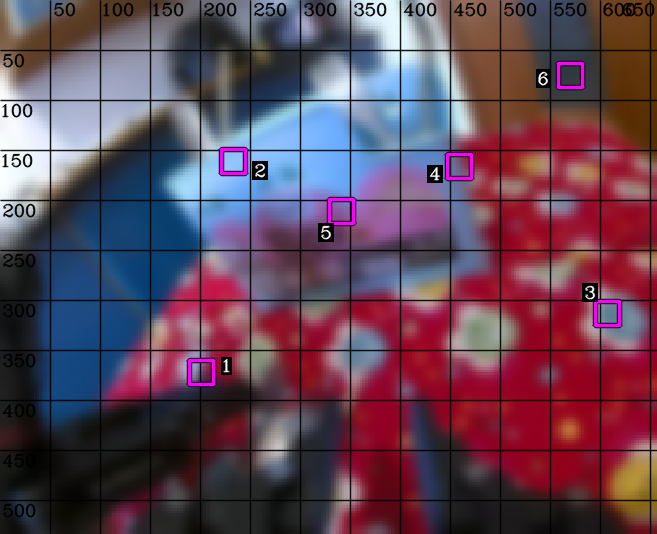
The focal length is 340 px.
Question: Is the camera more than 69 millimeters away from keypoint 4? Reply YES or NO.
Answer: YES

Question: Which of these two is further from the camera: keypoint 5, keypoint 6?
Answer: keypoint 6

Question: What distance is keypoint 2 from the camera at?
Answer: 188 millimeters

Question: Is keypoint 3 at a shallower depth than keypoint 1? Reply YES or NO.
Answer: YES

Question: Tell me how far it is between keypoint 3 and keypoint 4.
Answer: 110 millimeters

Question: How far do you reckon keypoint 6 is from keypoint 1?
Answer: 1376 millimeters

